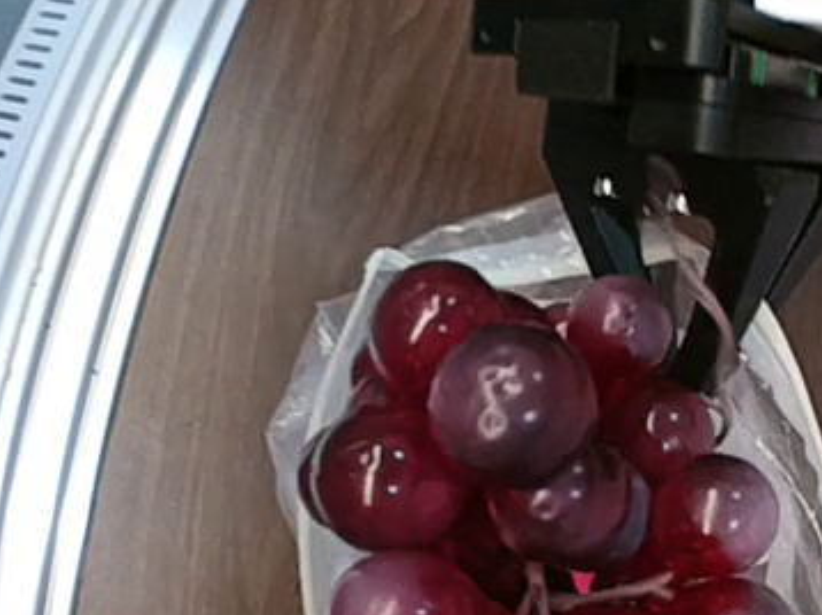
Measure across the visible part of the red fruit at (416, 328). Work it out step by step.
Physical size: about 1.9 cm
Endpoints: (379, 366), (473, 272)
Size in the image = sqrt((473 - 379)^2 + (366 - 272)^2) = 133 px
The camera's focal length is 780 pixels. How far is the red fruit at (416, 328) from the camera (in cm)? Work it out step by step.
Depth = focal length * physical size / size in the image = 780 * 1.9 / 133 = 11.1 cm
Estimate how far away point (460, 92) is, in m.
0.415
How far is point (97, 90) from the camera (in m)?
0.365
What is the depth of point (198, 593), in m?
0.321
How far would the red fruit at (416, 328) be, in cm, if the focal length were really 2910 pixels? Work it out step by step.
Depth = focal length * physical size / size in the image = 2910 * 1.9 / 133 = 41.6 cm
